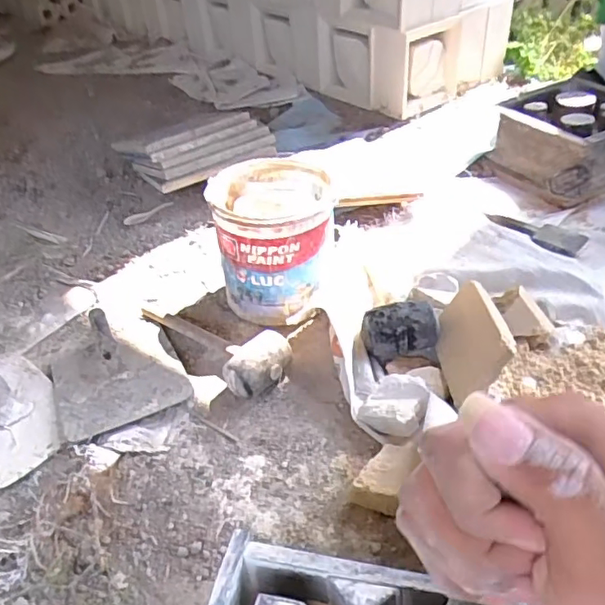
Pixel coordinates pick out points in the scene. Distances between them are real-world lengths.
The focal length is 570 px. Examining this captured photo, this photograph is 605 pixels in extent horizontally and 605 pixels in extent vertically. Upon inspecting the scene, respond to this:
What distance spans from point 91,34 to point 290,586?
2.292m

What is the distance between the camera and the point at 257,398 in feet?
2.450

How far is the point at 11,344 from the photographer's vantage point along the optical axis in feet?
2.904

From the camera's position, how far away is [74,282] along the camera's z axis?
989 mm

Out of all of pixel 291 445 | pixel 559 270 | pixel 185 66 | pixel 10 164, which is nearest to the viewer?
pixel 291 445

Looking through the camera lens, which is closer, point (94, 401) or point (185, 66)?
point (94, 401)

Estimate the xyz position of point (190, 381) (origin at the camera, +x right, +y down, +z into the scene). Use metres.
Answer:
(-0.153, 0.108, 0.777)

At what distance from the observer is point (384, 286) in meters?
0.878

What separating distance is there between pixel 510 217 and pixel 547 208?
0.080m

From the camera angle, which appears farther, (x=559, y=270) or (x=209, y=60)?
(x=209, y=60)

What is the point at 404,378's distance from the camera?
0.693 m

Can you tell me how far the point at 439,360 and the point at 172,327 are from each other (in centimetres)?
39.3

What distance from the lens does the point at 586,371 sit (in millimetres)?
741

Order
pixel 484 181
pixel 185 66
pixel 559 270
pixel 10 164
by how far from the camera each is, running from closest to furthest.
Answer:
pixel 559 270
pixel 484 181
pixel 10 164
pixel 185 66

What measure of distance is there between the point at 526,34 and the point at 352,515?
4.739 feet

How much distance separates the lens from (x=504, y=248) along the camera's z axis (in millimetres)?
938

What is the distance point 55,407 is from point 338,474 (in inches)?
15.29

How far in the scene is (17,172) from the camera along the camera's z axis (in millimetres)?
1336

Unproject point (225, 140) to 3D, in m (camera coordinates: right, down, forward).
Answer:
(-0.158, -0.332, 1.166)

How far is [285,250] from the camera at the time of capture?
0.777 metres

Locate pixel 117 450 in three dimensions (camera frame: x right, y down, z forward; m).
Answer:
(-0.224, 0.178, 0.688)

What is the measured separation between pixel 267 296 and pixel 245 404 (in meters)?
0.165

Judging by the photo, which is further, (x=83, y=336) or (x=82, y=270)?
(x=82, y=270)
